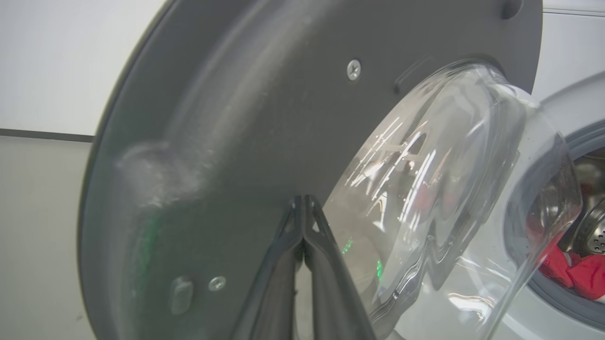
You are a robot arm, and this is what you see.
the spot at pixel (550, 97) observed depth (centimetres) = 31.6
